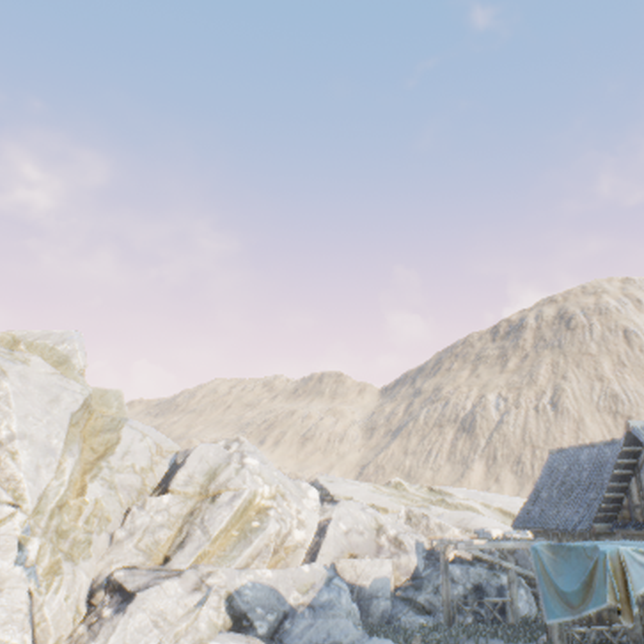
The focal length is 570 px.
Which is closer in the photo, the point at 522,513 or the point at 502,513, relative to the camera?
the point at 522,513

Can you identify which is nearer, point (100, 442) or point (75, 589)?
point (75, 589)

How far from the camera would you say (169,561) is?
23.2 m

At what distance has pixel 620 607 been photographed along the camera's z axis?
1379cm

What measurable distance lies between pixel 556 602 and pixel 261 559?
39.5 feet

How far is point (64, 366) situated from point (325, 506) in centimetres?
1425

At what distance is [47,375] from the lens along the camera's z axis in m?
27.0

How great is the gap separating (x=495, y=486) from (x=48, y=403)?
6193cm

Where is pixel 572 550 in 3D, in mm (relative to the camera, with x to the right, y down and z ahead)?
(6870, 6094, 15803)

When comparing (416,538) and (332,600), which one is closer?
(332,600)

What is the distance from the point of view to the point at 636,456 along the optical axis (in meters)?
18.0

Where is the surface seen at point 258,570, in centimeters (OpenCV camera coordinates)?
(-217, 897, 2288)

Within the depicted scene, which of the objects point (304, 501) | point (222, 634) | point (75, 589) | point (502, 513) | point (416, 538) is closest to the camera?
point (222, 634)

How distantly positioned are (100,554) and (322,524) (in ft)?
31.1

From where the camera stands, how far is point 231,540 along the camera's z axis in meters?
24.4

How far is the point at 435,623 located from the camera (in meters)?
22.7

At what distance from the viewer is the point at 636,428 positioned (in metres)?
17.4

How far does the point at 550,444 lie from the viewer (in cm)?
7724

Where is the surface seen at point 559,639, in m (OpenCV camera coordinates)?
(6.59, 8.51, 16.26)

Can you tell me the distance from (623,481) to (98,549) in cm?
1901

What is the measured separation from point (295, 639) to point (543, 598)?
7963 mm

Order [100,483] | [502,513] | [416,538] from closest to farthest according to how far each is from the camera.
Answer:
[100,483], [416,538], [502,513]

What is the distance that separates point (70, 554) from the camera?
2282 centimetres
